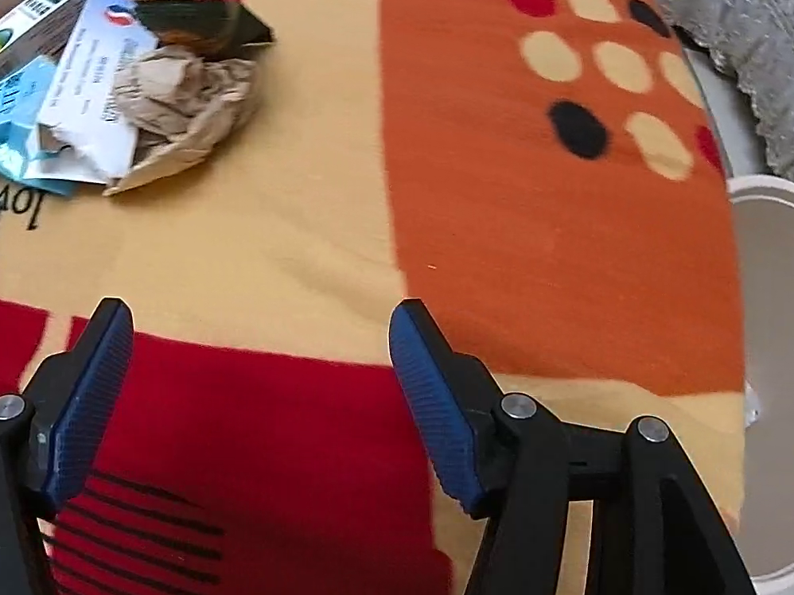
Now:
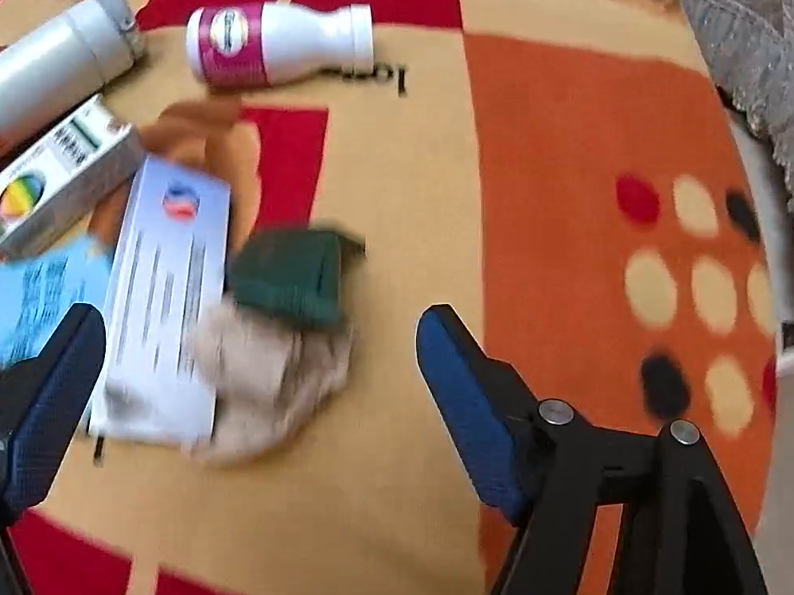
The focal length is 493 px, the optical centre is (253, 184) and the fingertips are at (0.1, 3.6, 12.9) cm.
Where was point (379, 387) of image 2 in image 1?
[284, 126]
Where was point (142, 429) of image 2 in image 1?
[72, 174]
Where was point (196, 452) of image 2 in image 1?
[117, 185]
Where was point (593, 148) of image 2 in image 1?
out of view
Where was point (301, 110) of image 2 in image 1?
out of view
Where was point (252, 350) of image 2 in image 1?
[159, 64]
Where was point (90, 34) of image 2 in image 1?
out of view
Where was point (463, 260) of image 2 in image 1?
[363, 40]
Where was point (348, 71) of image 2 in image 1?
out of view
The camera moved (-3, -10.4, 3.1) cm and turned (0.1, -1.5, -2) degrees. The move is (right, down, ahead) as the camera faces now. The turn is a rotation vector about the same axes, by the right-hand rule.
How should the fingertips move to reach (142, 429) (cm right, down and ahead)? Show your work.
Same point in image 1: (72, 174)
Lens distortion: too large to triangulate
Depth ≈ 17.6 cm
Right of the camera ≈ -4.4 cm
Down from the camera ≈ 9.8 cm
From the fingertips = (right, down, depth) − fingertips = (-4.4, 9.8, 17.6) − (0.1, 3.6, 12.9) = (-4.5, 6.2, 4.7) cm
Is that point where the fingertips would close? no
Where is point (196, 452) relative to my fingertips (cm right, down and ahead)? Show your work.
Same point in image 1: (117, 185)
Lens distortion: too large to triangulate
Depth ≈ 17.0 cm
Right of the camera ≈ -2.2 cm
Down from the camera ≈ 10.4 cm
From the fingertips = (right, down, depth) − fingertips = (-2.2, 10.4, 17.0) − (0.1, 3.6, 12.9) = (-2.3, 6.8, 4.1) cm
Is that point where the fingertips would close? no
